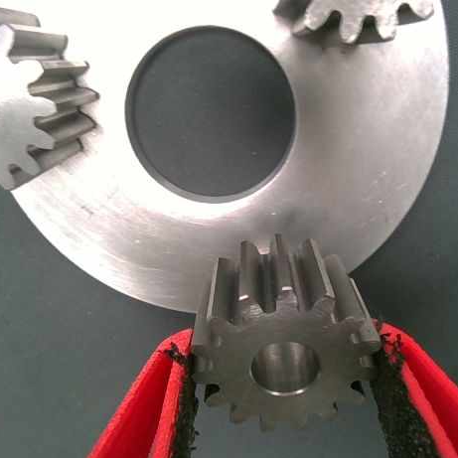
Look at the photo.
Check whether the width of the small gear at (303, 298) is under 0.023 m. nope
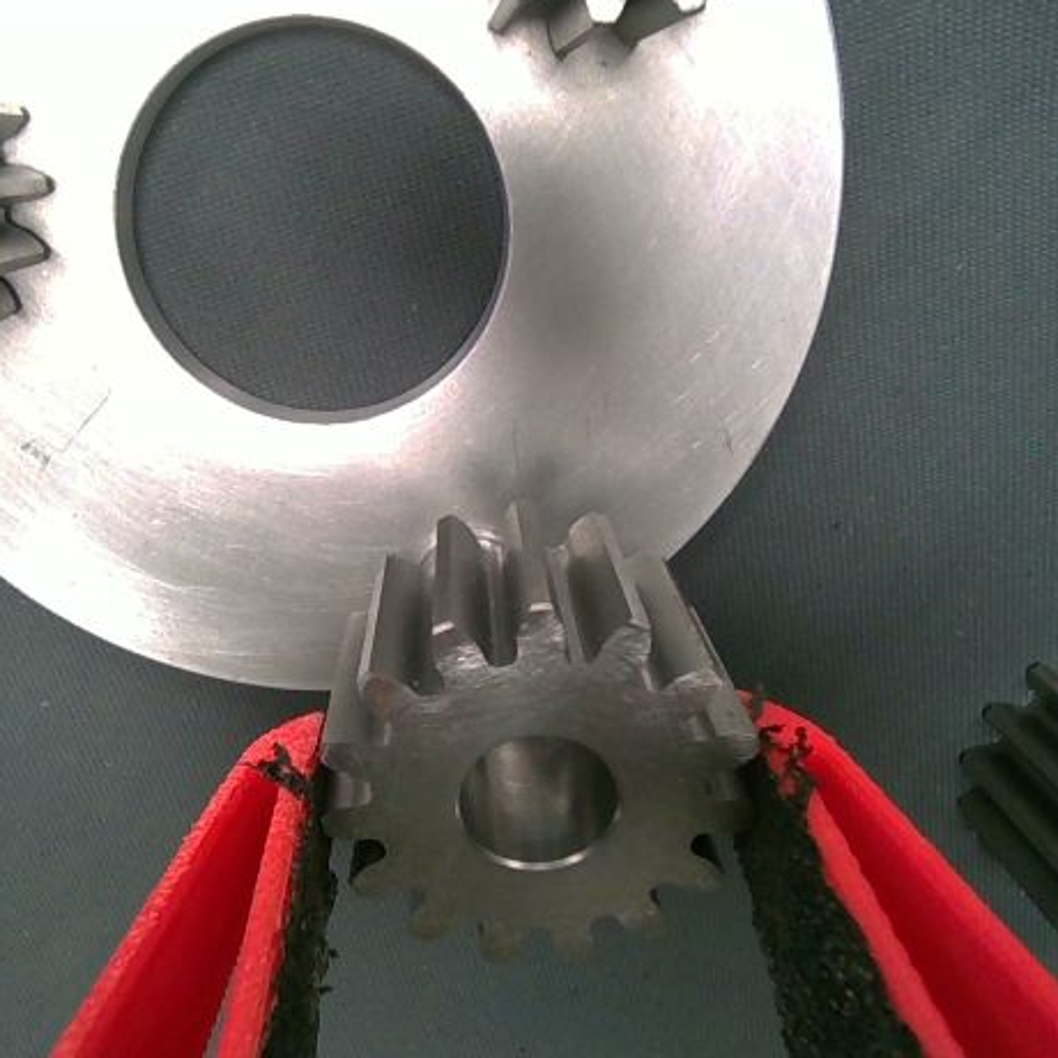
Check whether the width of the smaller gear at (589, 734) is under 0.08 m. yep
